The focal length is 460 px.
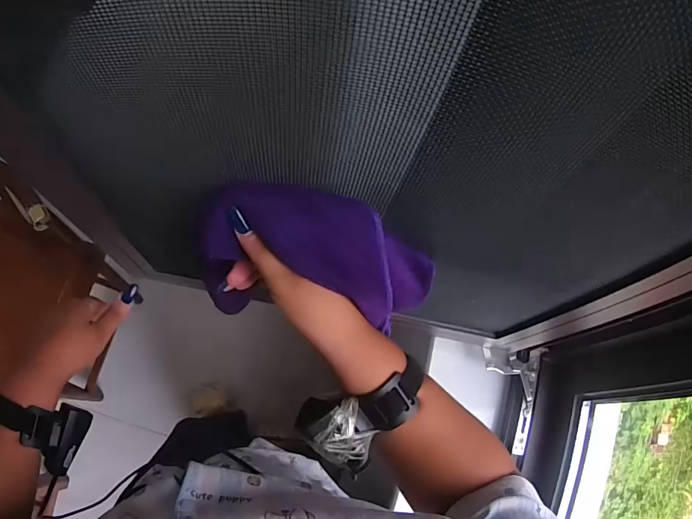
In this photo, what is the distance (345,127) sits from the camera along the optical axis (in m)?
0.854

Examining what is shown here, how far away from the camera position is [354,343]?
0.325 metres

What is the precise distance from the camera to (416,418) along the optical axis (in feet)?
1.081

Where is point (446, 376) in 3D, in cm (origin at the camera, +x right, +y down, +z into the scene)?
(15.2, 16.3, 64.7)

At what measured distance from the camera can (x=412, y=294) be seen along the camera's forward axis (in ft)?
1.180

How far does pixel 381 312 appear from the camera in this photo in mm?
349

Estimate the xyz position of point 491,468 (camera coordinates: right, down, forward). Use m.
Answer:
(0.128, 0.159, 0.332)

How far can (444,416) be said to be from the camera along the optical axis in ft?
1.114

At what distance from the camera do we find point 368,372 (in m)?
0.324

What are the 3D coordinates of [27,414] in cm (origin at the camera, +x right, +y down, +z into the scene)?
(-25.2, 12.6, 28.9)

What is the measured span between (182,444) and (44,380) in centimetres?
53.3

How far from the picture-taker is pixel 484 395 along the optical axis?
648 mm

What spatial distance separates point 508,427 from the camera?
60.8 cm
